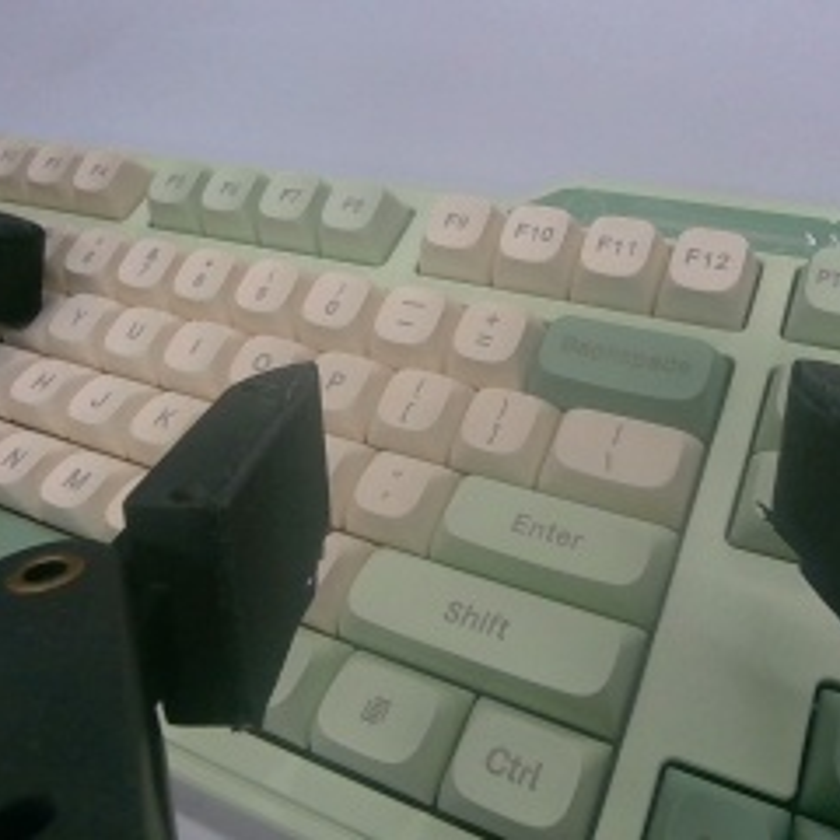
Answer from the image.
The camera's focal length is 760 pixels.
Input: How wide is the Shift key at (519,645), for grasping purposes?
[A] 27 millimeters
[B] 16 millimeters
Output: [B]
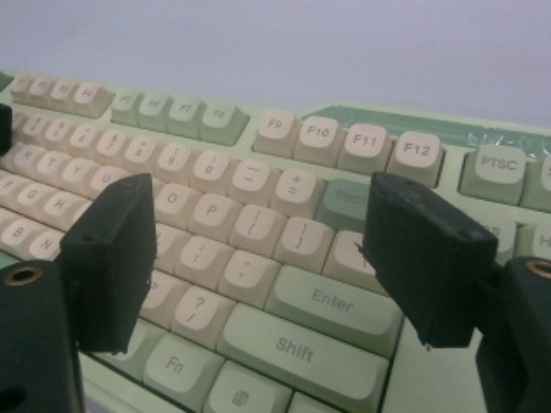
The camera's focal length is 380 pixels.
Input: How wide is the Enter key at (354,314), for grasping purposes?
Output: 17 millimeters
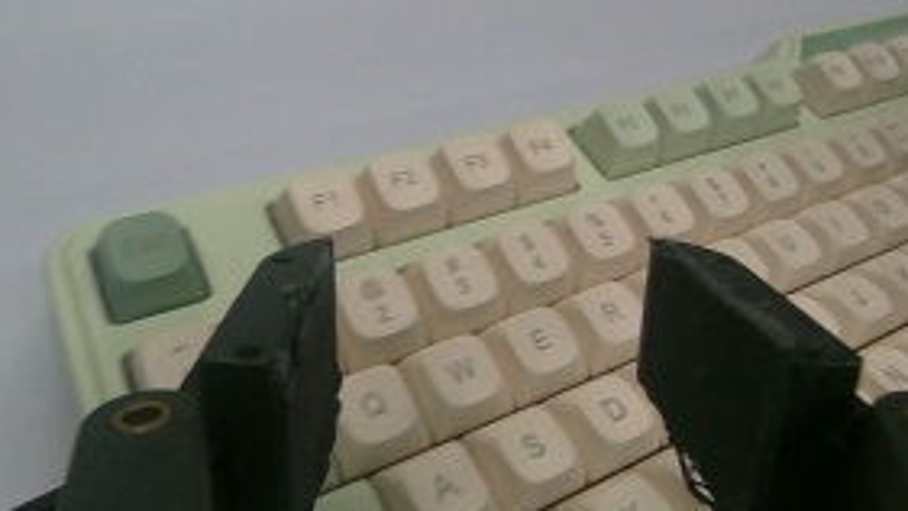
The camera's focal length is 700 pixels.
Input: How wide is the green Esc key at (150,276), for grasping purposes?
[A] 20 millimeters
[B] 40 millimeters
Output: [A]
